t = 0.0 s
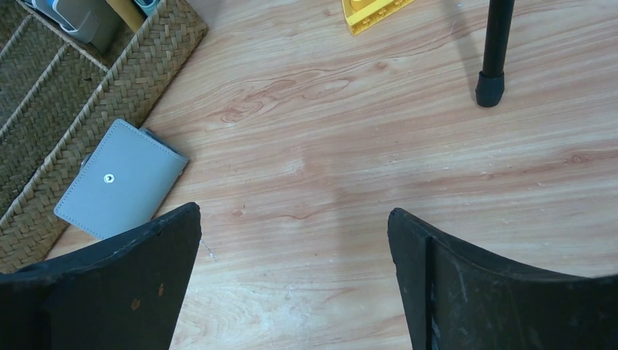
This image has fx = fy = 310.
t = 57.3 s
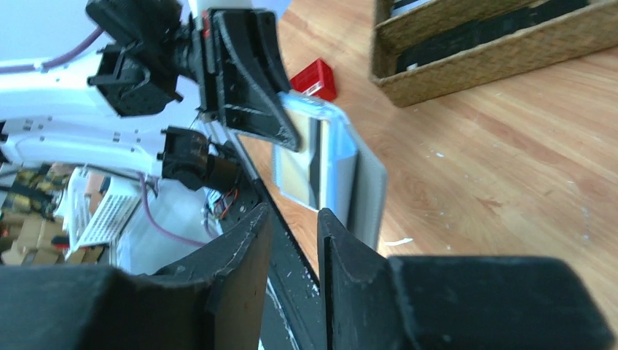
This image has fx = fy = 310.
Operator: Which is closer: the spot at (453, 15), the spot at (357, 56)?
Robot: The spot at (453, 15).
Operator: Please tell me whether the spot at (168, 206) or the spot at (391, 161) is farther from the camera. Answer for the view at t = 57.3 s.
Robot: The spot at (168, 206).
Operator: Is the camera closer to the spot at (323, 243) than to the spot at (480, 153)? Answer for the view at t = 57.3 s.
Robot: Yes.
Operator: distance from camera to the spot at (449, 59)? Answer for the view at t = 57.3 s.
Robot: 304 millimeters.
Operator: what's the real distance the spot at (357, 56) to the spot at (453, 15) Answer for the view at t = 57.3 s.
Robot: 161 millimeters.
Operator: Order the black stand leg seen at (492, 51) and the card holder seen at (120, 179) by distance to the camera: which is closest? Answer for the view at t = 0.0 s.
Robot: The black stand leg.
